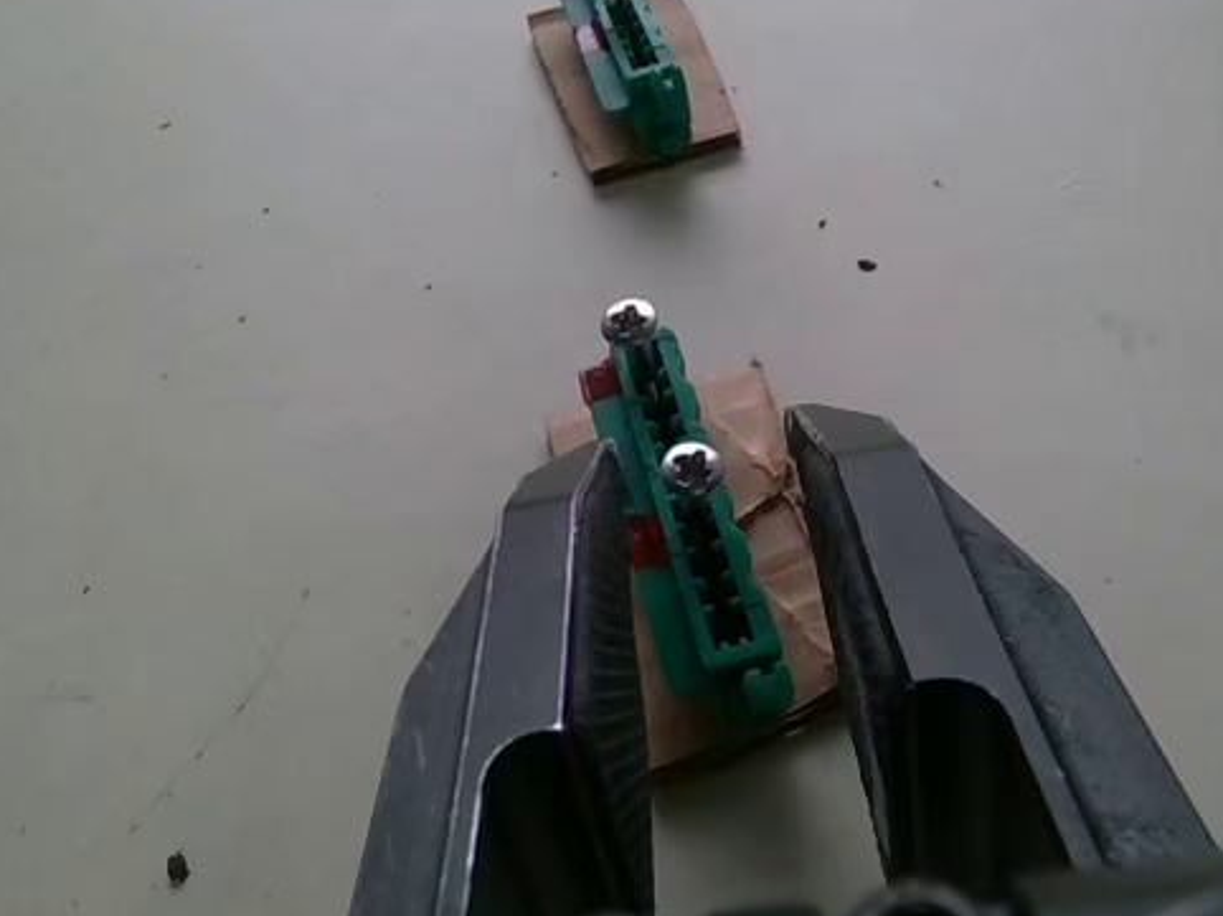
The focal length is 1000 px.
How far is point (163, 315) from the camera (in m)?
0.139
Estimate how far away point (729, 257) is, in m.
0.139
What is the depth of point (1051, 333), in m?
0.128
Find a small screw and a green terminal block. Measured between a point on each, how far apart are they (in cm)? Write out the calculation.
Small screw: at (693, 468), depth ≈ 9.9 cm
Green terminal block: at (704, 602), depth ≈ 9.5 cm
Gap across the image ≈ 1.3 cm
Depth gap = 9.9 − 9.5 = 0.4 cm
Distance = √(gap across the image² + depth gap²) = √(1.3² + 0.4²) = 1.4 cm
